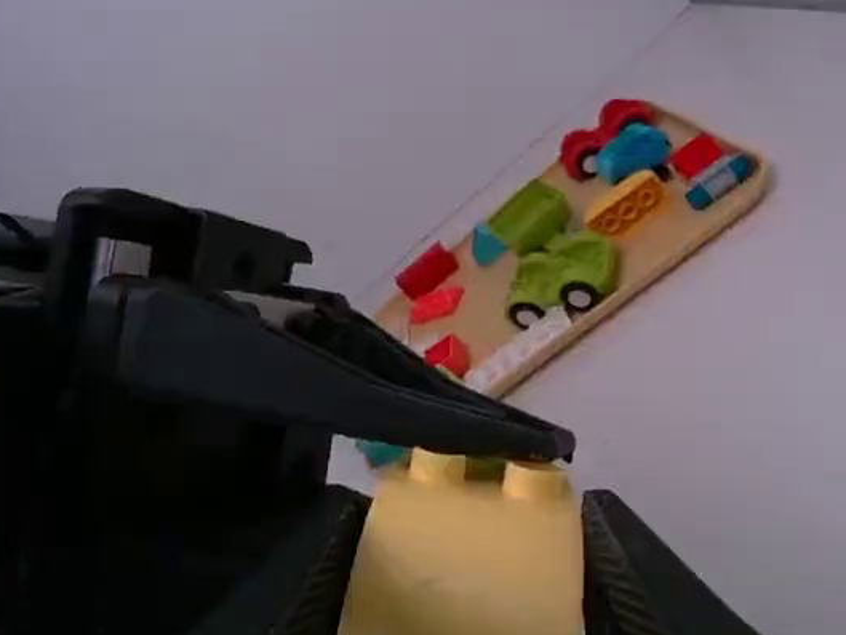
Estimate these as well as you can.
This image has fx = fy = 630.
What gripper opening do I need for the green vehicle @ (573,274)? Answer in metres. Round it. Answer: Around 0.09m.
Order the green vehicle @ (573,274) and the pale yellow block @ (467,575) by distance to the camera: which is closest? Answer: The pale yellow block.
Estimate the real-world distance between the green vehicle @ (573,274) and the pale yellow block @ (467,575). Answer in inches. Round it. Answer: Around 15in.
